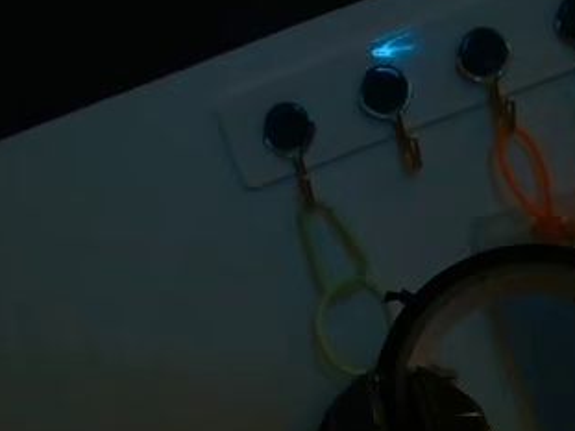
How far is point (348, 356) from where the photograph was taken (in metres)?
0.29

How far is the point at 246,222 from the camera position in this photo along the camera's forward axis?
0.967 feet

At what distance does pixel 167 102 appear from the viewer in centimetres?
29.9

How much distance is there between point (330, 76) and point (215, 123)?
0.05 m

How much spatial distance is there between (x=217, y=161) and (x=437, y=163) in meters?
0.09

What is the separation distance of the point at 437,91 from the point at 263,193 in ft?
0.25

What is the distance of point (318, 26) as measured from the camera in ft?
0.96

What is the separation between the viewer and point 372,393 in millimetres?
97

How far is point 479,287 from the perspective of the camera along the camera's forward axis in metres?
0.11

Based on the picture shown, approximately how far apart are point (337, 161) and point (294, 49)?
0.04 metres

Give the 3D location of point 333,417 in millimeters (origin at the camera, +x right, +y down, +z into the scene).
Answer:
(6, 25, 92)

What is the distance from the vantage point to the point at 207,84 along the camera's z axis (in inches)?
11.70

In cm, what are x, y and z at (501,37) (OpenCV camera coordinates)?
(8.1, -6.6, 28.6)

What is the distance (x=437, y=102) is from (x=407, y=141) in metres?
0.02

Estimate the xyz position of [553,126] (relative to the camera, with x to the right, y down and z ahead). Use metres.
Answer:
(0.102, -0.034, 0.286)

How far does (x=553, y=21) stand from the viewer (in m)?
0.29

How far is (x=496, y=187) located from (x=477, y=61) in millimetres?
48

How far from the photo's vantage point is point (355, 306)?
0.29m
